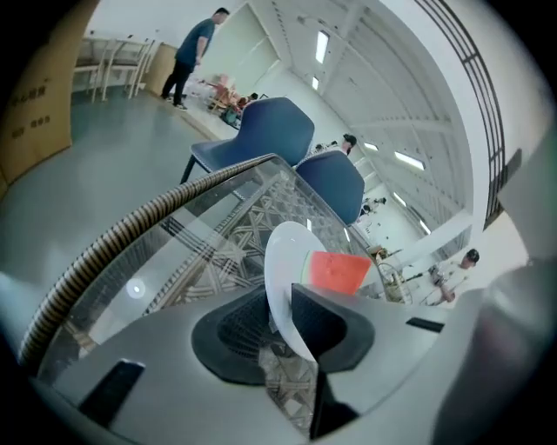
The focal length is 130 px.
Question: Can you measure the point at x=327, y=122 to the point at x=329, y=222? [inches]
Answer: 226.7 inches

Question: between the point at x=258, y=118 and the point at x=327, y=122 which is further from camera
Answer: the point at x=327, y=122

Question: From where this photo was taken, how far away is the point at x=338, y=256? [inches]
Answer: 4.8 inches

